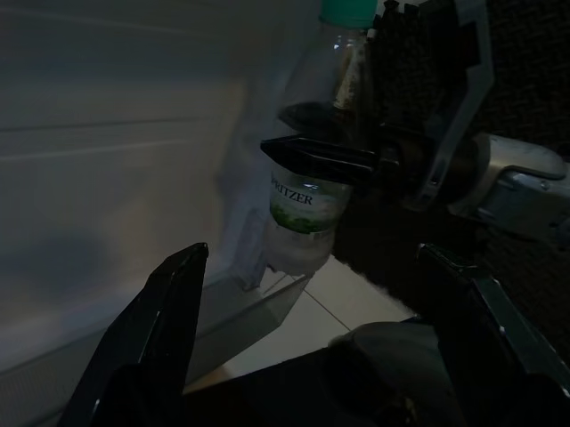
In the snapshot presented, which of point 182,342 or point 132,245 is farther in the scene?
point 132,245

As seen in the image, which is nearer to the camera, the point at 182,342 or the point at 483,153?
the point at 182,342

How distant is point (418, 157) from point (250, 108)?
0.511ft

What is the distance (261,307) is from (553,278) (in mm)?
628

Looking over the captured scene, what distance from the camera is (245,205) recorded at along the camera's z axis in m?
0.388

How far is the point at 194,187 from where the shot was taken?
0.335m

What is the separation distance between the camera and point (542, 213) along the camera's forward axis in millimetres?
229

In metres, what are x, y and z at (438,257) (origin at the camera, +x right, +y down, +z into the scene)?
(0.038, 0.013, 0.096)

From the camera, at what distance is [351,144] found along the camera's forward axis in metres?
0.221

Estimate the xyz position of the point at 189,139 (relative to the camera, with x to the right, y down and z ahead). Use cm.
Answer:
(-8.7, -5.6, 29.9)

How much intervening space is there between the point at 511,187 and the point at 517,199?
0.010 meters

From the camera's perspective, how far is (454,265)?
3.55 inches

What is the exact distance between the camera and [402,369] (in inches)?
15.91

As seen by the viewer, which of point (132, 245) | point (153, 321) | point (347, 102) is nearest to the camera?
point (153, 321)

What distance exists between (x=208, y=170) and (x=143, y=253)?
3.97 inches

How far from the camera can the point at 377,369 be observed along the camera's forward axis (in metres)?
0.429

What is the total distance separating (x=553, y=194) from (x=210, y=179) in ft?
0.868

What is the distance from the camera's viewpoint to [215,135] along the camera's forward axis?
313 mm

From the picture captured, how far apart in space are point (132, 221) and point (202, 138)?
0.096 metres

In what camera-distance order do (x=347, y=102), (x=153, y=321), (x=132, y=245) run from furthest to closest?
1. (x=132, y=245)
2. (x=347, y=102)
3. (x=153, y=321)

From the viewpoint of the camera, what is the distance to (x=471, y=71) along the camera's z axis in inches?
7.71

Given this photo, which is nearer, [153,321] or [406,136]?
[153,321]

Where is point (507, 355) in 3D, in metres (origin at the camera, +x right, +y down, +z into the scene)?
(0.040, 0.028, 0.069)
